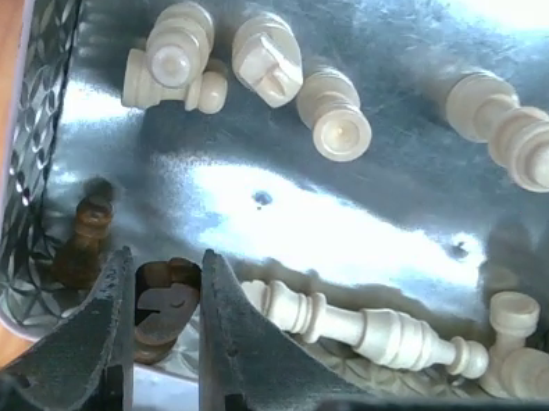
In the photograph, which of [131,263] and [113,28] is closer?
[131,263]

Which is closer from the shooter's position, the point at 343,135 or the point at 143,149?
the point at 343,135

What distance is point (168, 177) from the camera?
19.8 centimetres

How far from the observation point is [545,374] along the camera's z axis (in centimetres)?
21.7

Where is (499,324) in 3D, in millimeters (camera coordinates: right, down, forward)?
(76, 41, 224)

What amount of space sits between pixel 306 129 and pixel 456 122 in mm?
42

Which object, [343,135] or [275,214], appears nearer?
[343,135]

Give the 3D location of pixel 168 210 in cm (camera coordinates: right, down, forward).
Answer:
(-3.7, 0.2, 20.5)

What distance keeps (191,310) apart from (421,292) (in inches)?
4.42

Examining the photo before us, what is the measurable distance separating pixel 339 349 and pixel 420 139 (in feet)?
0.26

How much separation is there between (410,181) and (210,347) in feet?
0.40

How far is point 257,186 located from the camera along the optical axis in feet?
0.66

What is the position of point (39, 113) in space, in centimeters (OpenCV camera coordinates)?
(-6.6, -2.6, 16.0)

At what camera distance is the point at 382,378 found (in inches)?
8.69

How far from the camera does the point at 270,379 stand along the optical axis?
7.7 cm

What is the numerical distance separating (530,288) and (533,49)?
88 millimetres

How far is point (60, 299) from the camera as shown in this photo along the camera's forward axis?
192mm

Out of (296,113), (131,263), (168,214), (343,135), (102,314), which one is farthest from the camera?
(168,214)

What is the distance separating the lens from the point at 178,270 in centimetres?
13.8

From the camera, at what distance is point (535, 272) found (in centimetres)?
22.1

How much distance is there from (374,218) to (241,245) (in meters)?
0.05

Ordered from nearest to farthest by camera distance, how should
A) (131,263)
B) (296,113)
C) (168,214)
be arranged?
(131,263) → (296,113) → (168,214)

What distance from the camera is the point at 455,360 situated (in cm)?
22.4
